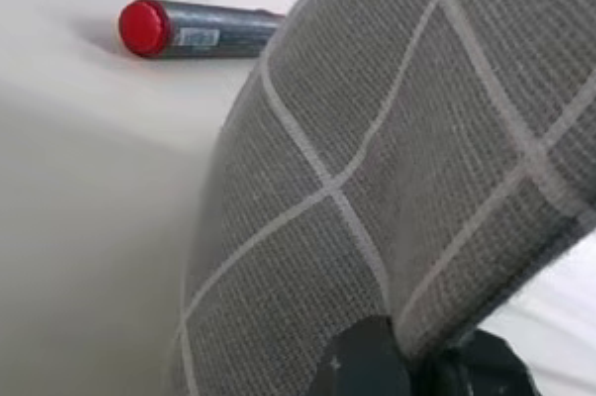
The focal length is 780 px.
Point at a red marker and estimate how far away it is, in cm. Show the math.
Pixel: (157, 28)
Opposite edges: (200, 6), (200, 56)
Size in pixels = 56 - 6 = 50 px
Real size ≈ 1.6 cm
Depth = focal length × real size / size in pixels = 780 × 1.6 / 50 = 25.0 cm
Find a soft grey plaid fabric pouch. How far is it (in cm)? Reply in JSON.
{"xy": [557, 8], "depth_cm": 7.7}
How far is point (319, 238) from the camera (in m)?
0.112
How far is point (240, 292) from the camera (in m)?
0.121
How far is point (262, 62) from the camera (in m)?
0.146
